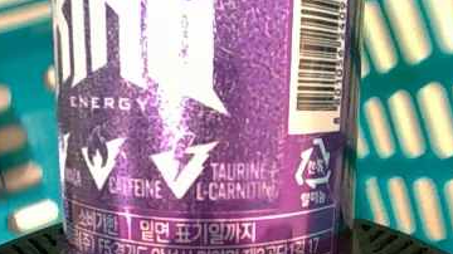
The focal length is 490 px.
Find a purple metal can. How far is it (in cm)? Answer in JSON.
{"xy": [205, 174], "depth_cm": 7.7}
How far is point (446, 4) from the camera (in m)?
0.143
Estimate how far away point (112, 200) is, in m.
0.081
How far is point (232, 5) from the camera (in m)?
0.073
